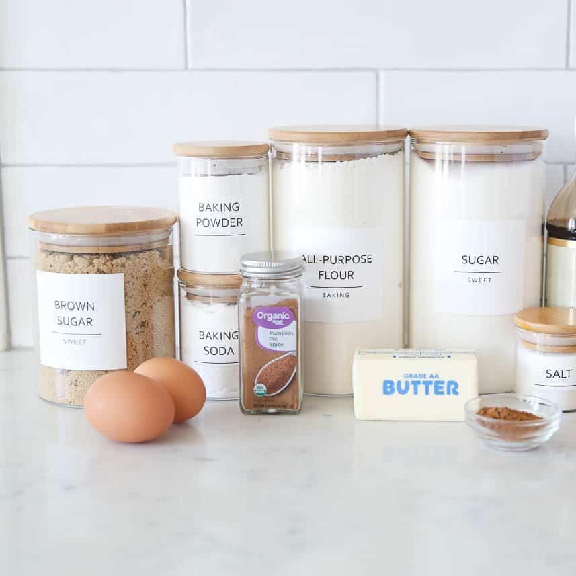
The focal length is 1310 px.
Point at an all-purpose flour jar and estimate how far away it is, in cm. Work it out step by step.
Position in the image: (343, 240)
Opposite edges: (336, 126), (351, 392)
Size in pixels = √((351 - 336)² + (392 - 126)²) = 266 px
Real size ≈ 18.6 cm
Depth = focal length × real size / size in pixels = 1310 × 18.6 / 266 = 91.6 cm
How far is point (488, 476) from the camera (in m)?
0.81
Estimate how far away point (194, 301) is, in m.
0.92
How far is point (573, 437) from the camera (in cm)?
86.9
